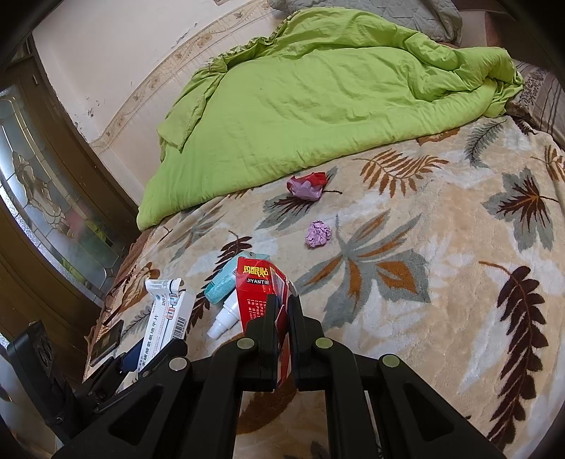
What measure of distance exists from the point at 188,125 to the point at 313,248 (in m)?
0.510

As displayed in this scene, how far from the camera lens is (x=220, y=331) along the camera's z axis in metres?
0.233

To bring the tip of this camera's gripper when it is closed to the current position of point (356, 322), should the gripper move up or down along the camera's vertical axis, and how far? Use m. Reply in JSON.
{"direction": "down", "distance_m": 0.032}

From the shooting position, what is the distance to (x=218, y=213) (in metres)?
0.462

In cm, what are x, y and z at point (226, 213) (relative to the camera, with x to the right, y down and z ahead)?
(-10.9, -6.5, 44.0)

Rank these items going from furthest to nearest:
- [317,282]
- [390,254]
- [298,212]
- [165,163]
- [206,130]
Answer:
[165,163], [206,130], [298,212], [317,282], [390,254]

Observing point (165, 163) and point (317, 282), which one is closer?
point (317, 282)

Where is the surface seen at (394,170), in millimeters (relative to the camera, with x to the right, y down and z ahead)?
(182, -116, 292)

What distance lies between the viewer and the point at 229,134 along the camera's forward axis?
473 mm

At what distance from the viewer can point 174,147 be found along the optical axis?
55.4 cm

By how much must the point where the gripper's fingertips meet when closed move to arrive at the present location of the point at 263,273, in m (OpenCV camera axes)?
(-0.010, -0.019, 0.000)

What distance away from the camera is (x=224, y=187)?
0.496 metres

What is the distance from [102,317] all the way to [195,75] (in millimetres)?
792

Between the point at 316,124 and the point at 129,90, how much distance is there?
93.3cm

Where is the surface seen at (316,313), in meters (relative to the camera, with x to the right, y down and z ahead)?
(0.037, 0.067, 0.202)

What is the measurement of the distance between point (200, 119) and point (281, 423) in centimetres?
66.2

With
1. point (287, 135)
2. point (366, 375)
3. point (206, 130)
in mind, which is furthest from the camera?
point (206, 130)

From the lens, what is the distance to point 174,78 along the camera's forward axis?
632 millimetres

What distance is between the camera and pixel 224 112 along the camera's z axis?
0.479m

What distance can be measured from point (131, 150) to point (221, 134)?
778mm

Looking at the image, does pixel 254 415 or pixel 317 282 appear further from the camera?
pixel 317 282

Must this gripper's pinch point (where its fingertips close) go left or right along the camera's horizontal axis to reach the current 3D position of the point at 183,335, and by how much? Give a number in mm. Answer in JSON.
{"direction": "left", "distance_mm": 87}

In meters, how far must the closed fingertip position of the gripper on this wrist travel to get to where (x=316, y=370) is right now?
0.063

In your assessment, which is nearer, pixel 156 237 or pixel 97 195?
pixel 156 237

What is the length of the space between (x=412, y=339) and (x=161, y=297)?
0.745ft

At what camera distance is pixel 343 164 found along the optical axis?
371 mm

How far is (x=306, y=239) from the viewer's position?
0.263m
